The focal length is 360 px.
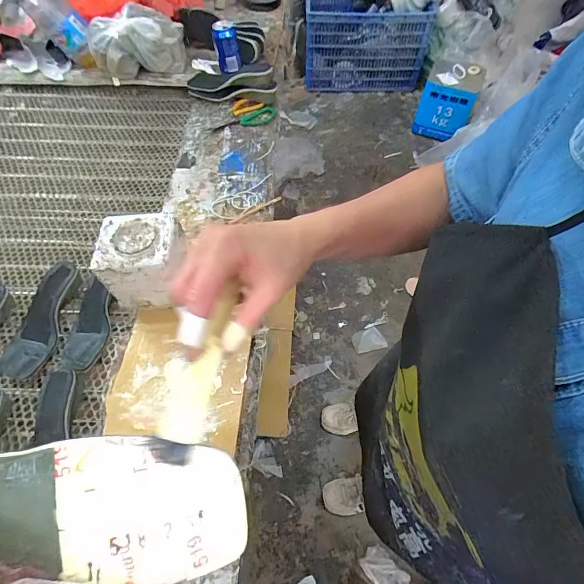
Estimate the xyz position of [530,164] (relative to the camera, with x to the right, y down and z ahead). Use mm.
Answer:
(158, -85, 237)

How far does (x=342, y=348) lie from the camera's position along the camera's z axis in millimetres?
1427

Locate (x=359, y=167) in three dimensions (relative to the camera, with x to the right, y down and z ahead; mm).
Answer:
(371, -681, 1966)

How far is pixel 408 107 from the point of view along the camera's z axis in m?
2.078

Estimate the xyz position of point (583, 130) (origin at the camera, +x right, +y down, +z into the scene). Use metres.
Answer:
(0.153, -0.085, 0.188)

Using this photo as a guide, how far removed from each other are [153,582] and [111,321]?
56.8 centimetres

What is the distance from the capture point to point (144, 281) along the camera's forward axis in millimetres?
550

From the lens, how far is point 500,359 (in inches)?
7.96

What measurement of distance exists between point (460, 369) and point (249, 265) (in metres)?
0.154

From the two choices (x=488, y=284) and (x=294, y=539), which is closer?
(x=488, y=284)

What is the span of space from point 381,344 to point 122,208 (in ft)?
3.338

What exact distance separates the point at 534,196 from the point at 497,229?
0.028 metres

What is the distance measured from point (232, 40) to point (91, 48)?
0.382 metres

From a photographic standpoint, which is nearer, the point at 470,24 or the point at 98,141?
the point at 98,141

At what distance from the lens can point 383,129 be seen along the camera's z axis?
2.041 m

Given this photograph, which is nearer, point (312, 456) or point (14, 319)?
point (14, 319)

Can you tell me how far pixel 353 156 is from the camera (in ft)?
6.522

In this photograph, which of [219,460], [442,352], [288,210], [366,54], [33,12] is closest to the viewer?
[219,460]

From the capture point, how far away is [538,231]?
189 millimetres

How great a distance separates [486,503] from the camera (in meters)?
0.185

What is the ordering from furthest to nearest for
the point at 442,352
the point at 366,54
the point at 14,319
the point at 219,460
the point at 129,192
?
the point at 366,54, the point at 129,192, the point at 14,319, the point at 442,352, the point at 219,460

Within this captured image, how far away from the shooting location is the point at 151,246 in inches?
20.62

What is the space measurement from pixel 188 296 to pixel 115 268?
0.338 m
